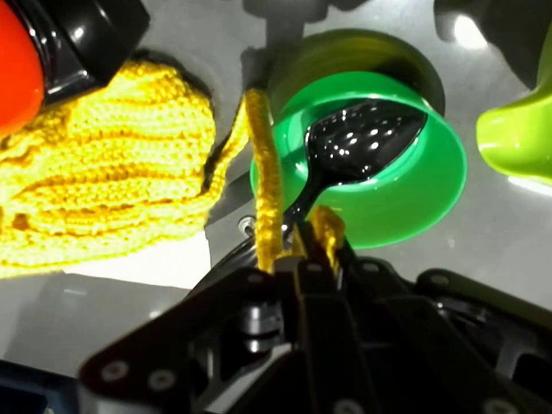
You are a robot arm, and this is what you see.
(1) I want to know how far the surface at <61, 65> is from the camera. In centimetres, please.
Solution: 17.5 centimetres
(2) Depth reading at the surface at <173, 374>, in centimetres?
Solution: 8.4 centimetres
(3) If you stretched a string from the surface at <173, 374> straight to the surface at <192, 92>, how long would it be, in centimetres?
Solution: 19.9 centimetres
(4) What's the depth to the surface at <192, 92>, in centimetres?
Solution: 25.1 centimetres
